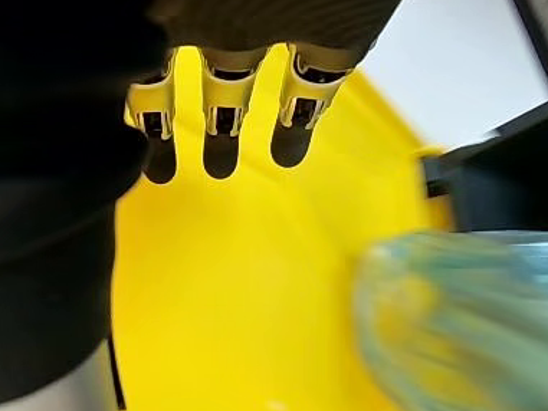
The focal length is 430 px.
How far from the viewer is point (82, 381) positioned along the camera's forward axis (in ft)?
0.237

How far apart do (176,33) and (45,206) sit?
42mm

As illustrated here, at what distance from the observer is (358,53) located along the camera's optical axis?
102 mm

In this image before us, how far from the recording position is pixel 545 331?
0.600ft

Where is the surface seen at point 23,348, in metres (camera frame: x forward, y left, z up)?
(0.062, 0.039, -0.022)

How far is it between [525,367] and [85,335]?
0.569ft

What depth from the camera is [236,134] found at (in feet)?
0.497

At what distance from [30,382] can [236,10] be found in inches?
2.88

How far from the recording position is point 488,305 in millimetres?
197

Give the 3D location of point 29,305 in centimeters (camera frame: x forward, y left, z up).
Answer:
(6.0, 3.6, -1.5)

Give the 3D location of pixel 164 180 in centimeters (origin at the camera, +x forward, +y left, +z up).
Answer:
(15.9, 4.1, 0.9)

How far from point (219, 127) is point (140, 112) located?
27 mm

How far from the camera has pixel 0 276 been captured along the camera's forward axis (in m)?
0.056

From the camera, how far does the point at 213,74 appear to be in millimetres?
118

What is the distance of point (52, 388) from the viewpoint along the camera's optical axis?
0.223 feet

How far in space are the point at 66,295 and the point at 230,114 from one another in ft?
0.295

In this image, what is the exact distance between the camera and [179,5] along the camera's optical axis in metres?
0.066
